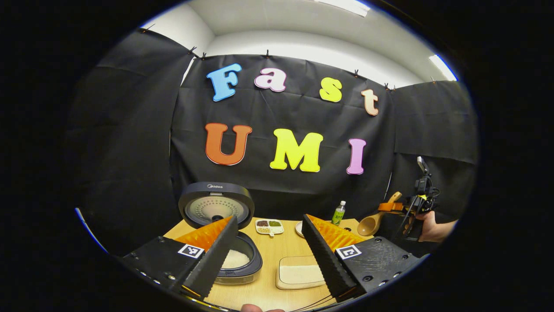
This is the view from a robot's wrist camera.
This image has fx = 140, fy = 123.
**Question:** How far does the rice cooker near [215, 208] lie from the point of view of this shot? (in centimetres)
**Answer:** 34.7 cm.

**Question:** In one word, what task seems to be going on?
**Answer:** cooking

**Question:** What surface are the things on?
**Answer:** a light wooden table

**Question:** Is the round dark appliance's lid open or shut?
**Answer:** open, tilted up

